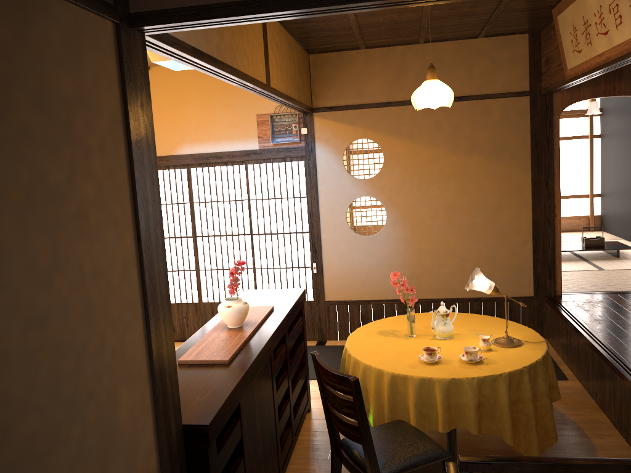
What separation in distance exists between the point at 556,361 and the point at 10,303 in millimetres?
4827

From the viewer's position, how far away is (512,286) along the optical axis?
5568 millimetres

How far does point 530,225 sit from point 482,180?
26.0 inches

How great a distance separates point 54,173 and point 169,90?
4.71 meters

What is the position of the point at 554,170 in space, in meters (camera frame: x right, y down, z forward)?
(2.35, -0.50, 5.37)

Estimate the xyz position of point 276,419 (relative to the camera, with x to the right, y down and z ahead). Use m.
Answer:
(-0.23, 1.17, 3.23)

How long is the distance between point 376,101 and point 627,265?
380cm

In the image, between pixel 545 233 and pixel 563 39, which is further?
pixel 545 233

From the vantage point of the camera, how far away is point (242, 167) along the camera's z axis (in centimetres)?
792

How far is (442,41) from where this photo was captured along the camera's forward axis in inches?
212

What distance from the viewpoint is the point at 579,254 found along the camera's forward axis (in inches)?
294

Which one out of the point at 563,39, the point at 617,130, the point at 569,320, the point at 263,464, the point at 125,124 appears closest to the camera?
the point at 125,124

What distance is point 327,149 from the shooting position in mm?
5692

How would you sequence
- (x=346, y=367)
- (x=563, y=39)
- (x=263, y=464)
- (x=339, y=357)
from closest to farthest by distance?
(x=263, y=464)
(x=346, y=367)
(x=563, y=39)
(x=339, y=357)

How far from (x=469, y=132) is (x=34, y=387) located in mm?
4864

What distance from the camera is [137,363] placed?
1824 mm

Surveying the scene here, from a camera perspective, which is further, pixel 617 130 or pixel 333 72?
pixel 617 130

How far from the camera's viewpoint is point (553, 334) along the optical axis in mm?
5271

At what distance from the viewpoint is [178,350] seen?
2.98 m

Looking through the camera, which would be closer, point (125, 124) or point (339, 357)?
point (125, 124)

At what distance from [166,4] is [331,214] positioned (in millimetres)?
4049

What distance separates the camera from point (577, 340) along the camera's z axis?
4.50 meters

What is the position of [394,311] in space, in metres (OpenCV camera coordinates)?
(0.84, 0.97, 5.78)
